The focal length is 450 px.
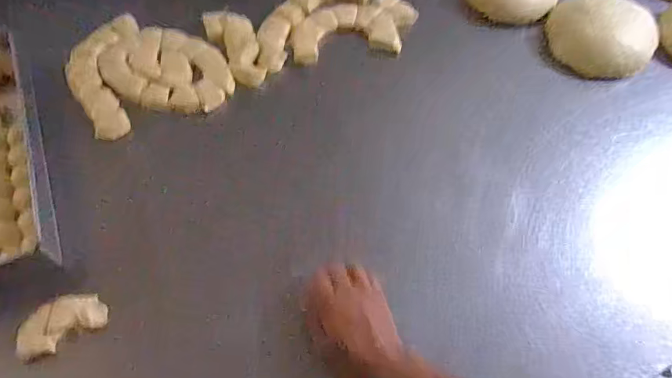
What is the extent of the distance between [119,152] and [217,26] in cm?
27.6

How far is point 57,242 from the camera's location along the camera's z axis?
1.866 feet

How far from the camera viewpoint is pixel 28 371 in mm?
507

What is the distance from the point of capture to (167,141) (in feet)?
2.192

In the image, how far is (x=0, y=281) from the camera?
51.0cm

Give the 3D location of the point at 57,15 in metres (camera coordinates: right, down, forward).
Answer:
(-0.651, -0.406, 1.022)

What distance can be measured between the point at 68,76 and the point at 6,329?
38.9cm

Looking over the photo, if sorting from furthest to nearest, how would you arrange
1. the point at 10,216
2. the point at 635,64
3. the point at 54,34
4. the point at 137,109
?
the point at 54,34 → the point at 635,64 → the point at 137,109 → the point at 10,216

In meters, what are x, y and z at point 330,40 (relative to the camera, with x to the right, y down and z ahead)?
(-0.011, -0.260, 0.787)

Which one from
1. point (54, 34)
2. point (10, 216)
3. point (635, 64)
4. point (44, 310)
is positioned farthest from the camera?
point (54, 34)

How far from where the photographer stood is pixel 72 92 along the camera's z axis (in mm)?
678

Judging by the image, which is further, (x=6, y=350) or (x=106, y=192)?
(x=106, y=192)

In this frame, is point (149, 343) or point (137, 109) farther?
point (137, 109)

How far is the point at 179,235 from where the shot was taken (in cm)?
64.0

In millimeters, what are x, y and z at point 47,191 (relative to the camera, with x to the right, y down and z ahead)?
(-397, 3, 602)

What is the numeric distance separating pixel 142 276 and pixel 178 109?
0.256 metres

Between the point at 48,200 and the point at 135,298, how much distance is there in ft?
0.590

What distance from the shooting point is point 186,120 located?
680mm

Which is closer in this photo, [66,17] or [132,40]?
[132,40]

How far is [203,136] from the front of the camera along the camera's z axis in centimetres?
68.5

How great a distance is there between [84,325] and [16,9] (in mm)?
801

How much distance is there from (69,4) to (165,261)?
78.0 cm

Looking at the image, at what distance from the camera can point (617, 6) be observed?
83.3cm
